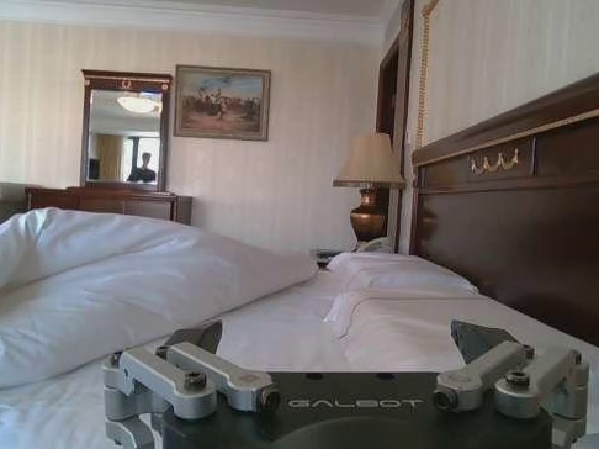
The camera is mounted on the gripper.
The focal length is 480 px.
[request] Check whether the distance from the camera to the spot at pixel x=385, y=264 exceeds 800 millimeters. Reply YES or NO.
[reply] YES
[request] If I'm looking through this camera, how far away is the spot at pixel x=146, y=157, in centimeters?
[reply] 414.5 centimeters
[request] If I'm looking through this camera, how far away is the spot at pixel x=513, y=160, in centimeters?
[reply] 133.8 centimeters
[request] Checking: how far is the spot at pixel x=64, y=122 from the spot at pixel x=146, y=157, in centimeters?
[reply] 75.7 centimeters
